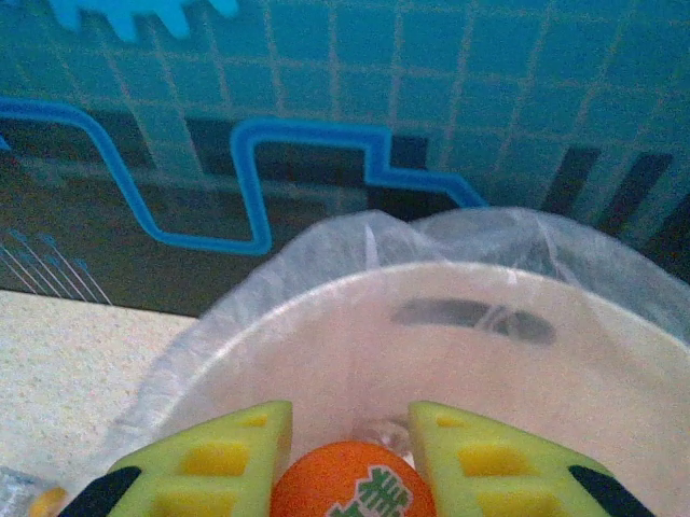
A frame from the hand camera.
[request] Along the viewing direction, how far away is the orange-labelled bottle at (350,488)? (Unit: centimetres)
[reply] 7.3 centimetres
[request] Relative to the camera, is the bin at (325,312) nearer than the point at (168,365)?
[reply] no
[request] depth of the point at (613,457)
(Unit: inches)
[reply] 8.9 inches
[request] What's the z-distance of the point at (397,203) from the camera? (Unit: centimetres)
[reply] 33.1 centimetres
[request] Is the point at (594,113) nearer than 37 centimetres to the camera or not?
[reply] yes
